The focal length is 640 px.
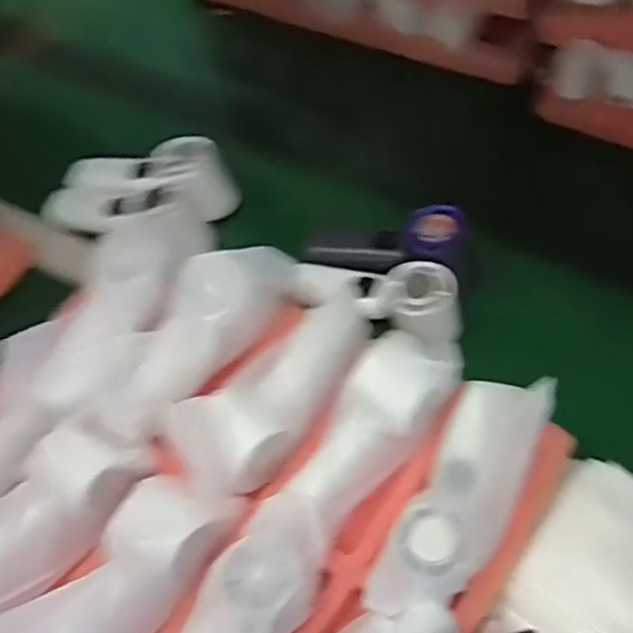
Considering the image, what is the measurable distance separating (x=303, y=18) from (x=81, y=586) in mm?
665

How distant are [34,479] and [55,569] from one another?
2.52 inches

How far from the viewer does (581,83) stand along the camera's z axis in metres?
0.645

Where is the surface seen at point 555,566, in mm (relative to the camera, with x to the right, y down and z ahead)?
(165, 173, 401)

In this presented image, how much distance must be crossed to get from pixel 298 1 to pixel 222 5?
12.3 centimetres

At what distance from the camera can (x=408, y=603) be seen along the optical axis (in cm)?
37.3

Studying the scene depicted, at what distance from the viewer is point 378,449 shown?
1.483 ft

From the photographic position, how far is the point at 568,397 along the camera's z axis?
519 millimetres

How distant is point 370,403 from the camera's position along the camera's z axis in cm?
45.8

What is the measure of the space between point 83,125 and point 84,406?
2.045 ft

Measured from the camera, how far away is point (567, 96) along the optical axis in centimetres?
66.0

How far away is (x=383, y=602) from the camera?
379mm

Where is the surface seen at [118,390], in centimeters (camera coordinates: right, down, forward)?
(-14.3, 6.3, 52.2)

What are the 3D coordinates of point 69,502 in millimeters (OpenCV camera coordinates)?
(-167, 135, 474)

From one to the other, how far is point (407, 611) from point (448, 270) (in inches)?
11.07

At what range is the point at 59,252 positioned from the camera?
2.327 feet

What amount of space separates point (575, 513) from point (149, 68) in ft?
2.479

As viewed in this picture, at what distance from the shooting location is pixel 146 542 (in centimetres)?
44.0
